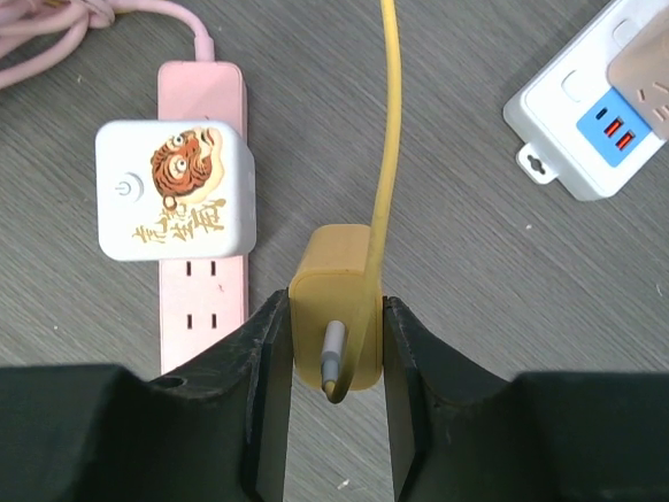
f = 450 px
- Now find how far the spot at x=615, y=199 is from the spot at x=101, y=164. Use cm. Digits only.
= 28.4
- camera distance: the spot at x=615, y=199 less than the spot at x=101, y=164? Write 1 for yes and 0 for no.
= 0
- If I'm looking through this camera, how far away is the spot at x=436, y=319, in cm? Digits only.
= 27.2
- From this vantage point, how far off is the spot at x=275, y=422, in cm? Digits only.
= 10.7
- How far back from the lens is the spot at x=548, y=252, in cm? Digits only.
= 27.4
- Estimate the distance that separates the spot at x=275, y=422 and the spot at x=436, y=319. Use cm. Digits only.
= 18.2
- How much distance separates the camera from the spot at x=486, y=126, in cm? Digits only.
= 27.0
